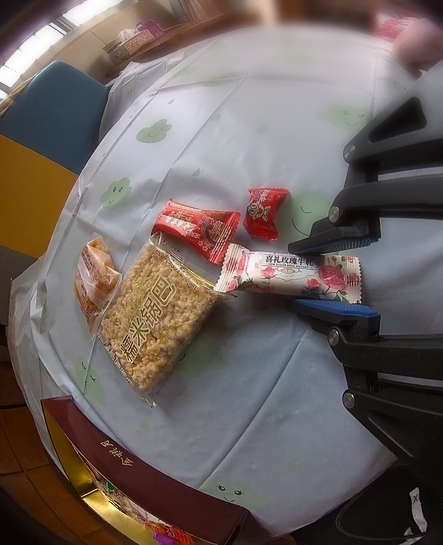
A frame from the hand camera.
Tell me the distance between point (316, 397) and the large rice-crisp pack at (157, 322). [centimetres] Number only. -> 11.4
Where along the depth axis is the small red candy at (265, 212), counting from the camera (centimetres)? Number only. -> 12.6
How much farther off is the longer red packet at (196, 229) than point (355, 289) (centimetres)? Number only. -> 3.5
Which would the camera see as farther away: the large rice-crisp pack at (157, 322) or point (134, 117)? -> point (134, 117)
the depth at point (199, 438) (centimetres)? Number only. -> 12.6
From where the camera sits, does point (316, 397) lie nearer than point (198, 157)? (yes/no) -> Yes.
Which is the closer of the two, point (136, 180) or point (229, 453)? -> point (229, 453)
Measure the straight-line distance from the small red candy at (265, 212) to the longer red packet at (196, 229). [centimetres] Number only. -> 4.8
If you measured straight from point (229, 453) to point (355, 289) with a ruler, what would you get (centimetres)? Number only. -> 14.5
